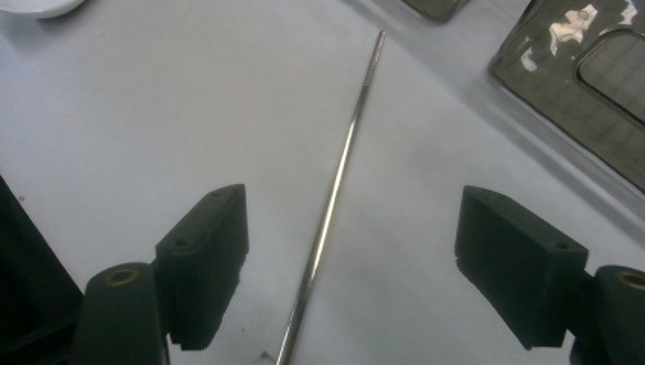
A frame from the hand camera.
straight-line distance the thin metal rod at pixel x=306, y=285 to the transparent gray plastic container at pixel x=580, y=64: 15.9 cm
